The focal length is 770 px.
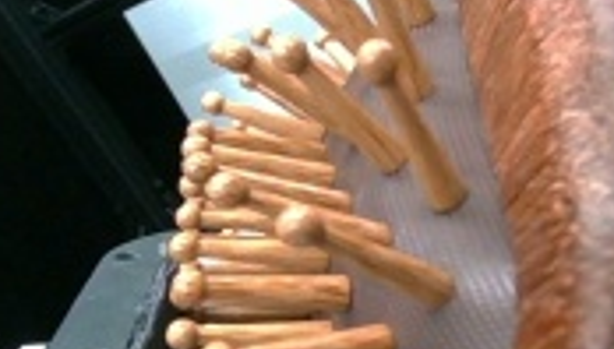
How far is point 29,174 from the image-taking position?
1.456 m

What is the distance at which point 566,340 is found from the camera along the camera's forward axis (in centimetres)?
5.7

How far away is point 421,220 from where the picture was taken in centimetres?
8.5

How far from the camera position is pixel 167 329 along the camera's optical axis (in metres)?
0.087

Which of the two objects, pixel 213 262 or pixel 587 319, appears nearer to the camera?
pixel 587 319

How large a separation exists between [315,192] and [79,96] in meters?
1.396

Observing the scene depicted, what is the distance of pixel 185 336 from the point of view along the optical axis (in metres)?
0.086

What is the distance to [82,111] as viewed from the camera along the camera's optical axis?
1.421m

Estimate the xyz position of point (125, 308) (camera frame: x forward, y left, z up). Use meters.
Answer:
(0.089, 0.022, -0.016)

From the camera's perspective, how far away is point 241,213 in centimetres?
9.4

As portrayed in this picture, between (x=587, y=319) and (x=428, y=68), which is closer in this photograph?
(x=587, y=319)

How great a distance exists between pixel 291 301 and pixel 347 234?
1.1 cm

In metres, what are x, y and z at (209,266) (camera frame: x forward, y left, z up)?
(0.092, 0.012, -0.011)

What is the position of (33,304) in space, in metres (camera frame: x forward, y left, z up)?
(1.435, 0.525, -0.251)

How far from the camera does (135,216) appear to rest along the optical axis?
1541 millimetres

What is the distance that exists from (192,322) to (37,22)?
1.398 meters

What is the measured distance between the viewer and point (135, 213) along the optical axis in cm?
152.8

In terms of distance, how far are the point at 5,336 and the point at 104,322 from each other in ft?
4.700

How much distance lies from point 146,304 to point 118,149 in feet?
4.694
